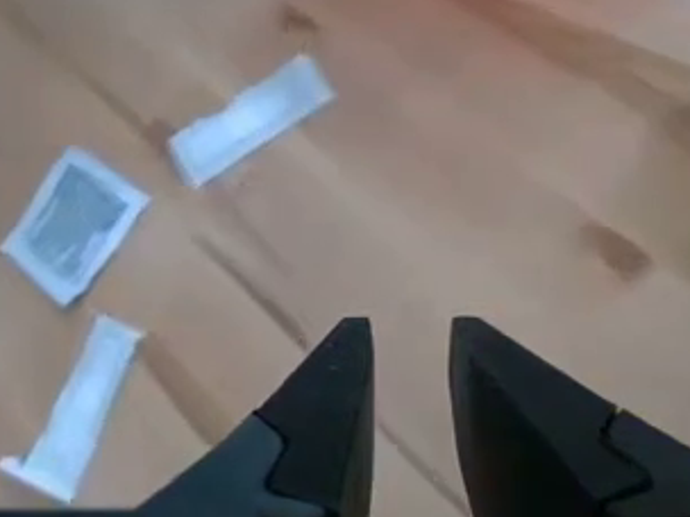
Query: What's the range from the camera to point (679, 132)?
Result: Estimated at 209 millimeters.
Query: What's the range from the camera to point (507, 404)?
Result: Estimated at 86 millimeters.
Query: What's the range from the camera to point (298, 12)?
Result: Estimated at 273 millimeters.
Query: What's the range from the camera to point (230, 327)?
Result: Estimated at 246 millimeters.
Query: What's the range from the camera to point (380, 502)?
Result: Estimated at 212 millimeters.
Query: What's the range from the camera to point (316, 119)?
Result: Estimated at 257 millimeters.
